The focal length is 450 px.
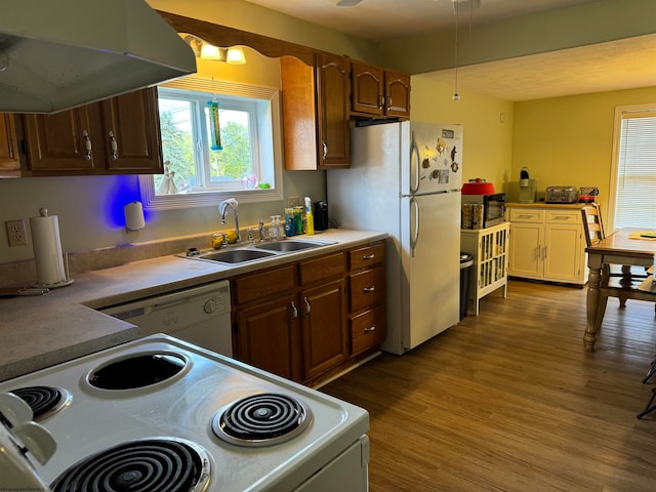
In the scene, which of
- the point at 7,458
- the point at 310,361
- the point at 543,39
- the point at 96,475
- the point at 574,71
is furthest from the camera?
the point at 574,71

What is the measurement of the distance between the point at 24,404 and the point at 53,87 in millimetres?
695

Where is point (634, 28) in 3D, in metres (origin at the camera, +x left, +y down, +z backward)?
(-2.00, -1.42, -2.95)

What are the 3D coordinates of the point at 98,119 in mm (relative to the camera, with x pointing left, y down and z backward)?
(1012, -559, -1998)

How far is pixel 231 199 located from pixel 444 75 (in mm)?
2386

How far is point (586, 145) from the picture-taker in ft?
17.5

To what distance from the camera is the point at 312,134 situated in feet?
10.1

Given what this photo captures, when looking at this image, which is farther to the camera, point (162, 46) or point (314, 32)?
point (314, 32)

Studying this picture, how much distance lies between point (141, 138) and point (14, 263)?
794 millimetres

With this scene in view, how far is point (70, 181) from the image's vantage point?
2.22m

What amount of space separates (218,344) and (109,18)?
1.65 meters

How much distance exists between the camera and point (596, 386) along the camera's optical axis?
2.76 m

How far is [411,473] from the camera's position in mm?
2027

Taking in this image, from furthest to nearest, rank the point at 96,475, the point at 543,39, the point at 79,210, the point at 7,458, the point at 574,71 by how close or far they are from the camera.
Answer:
1. the point at 574,71
2. the point at 543,39
3. the point at 79,210
4. the point at 96,475
5. the point at 7,458

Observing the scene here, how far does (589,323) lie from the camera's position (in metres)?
3.26

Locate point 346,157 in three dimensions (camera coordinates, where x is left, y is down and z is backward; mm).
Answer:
(-138, -644, -3285)

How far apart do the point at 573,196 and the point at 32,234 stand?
5.21m

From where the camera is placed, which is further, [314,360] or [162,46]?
[314,360]

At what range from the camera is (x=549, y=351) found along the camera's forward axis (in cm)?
331

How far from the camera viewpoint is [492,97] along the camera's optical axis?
5336 millimetres

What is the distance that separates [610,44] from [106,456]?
3780 millimetres

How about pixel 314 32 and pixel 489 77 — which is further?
pixel 489 77

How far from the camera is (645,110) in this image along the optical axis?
496 centimetres
